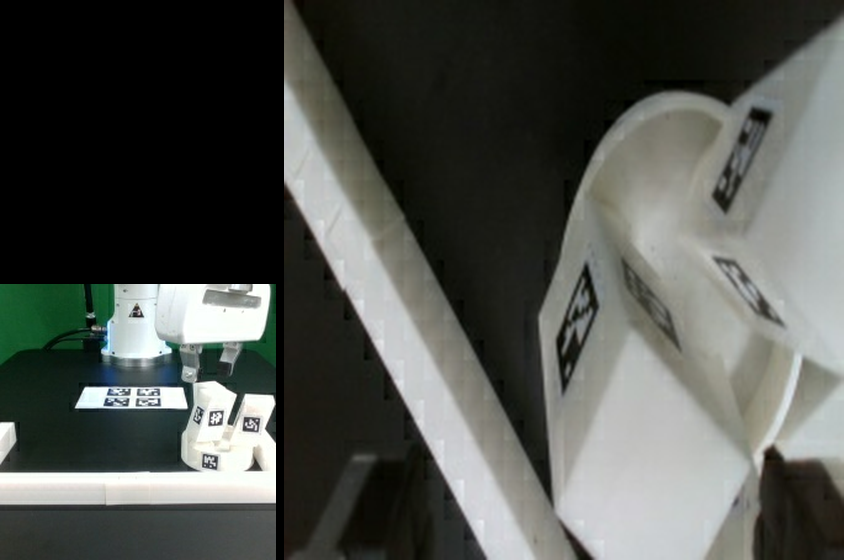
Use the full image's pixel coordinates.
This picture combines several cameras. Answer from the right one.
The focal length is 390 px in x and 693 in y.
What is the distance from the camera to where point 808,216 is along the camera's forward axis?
94mm

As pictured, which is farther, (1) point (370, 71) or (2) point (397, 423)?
(2) point (397, 423)

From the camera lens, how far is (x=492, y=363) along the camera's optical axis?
21.5cm

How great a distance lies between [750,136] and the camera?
12.1 cm

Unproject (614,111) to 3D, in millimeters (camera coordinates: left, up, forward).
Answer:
(-22, 44, 186)

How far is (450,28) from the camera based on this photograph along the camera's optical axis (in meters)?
0.19

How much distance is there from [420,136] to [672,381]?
0.15m

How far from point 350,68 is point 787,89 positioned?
7.68 inches

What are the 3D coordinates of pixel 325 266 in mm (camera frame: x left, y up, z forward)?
(134, 3, 219)

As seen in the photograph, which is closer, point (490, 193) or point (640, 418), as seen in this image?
point (640, 418)

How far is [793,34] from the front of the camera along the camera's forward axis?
171 millimetres

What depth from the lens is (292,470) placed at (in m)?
0.24

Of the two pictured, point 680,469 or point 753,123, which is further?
point 753,123

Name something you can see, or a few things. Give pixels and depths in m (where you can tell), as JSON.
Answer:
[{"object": "seat", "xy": [684, 351]}, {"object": "rail", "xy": [397, 276], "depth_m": 0.185}]

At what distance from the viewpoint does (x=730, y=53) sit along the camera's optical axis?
17.5 centimetres

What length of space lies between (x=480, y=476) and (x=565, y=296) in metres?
0.08

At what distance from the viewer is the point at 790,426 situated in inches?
6.69

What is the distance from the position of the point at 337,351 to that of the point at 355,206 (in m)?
0.07
